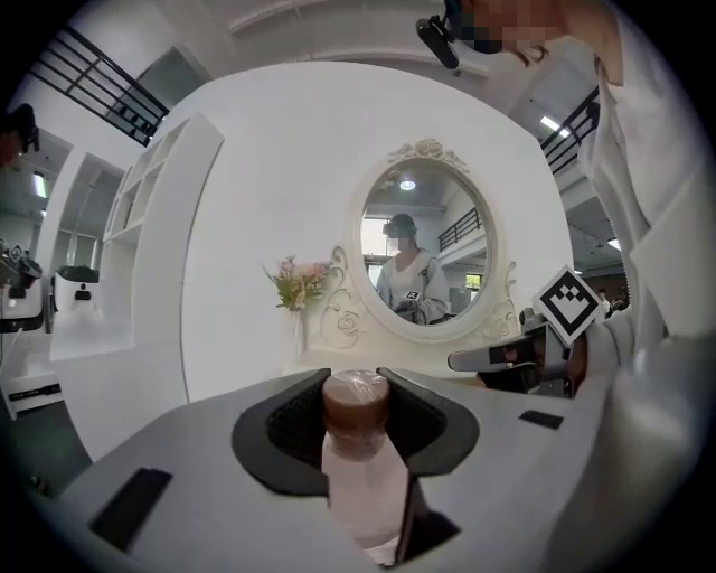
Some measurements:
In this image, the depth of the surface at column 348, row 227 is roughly 498 mm.
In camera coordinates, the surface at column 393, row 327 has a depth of 471 mm.
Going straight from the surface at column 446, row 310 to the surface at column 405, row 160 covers 525 mm.
